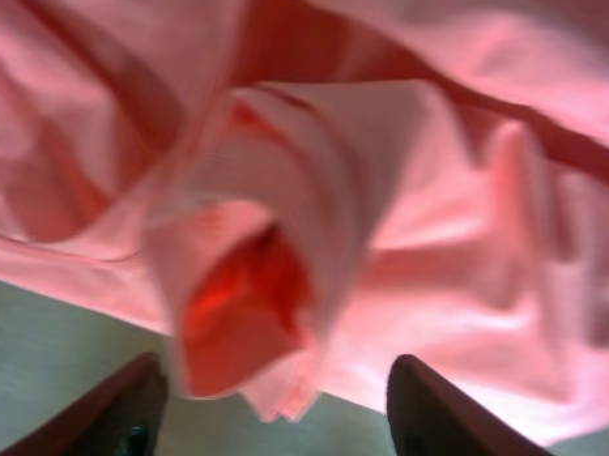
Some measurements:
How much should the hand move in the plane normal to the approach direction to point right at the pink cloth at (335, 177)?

right by 0.6 inches / up by 1.3 inches

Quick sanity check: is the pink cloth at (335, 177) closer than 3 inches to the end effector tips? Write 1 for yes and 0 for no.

1

